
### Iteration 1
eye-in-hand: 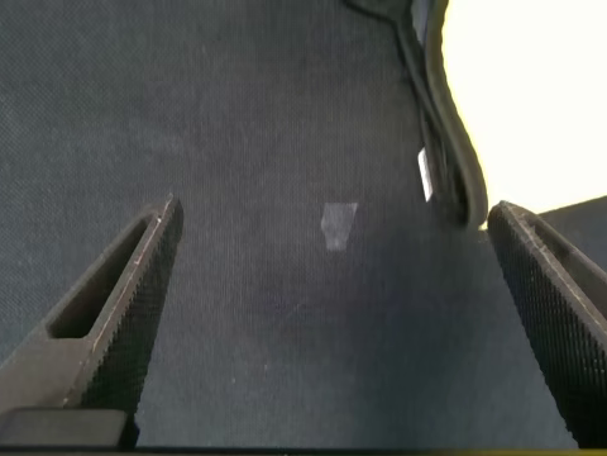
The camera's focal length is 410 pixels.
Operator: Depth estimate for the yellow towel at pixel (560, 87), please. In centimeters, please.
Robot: 21.4 centimeters

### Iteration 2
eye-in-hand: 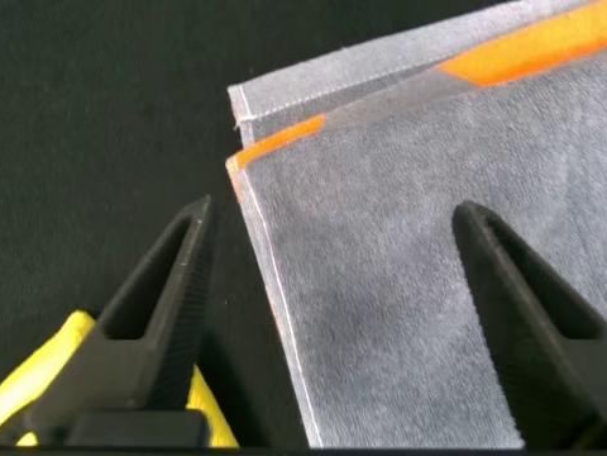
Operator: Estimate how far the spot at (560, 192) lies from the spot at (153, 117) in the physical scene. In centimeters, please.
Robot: 20.3 centimeters
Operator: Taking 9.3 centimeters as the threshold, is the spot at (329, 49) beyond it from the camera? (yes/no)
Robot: yes
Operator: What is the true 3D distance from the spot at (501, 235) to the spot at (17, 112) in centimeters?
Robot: 23.6 centimeters
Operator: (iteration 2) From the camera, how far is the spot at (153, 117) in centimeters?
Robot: 20.8 centimeters
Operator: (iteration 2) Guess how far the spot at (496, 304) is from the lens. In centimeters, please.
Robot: 9.8 centimeters
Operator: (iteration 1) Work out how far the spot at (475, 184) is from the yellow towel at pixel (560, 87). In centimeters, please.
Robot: 6.9 centimeters
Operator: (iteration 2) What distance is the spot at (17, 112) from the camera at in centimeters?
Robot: 21.1 centimeters
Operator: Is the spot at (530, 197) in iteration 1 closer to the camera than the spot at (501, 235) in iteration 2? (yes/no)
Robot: no
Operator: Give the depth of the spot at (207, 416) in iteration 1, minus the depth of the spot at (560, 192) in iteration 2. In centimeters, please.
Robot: 4.6 centimeters
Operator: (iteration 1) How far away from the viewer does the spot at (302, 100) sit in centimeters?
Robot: 21.4 centimeters
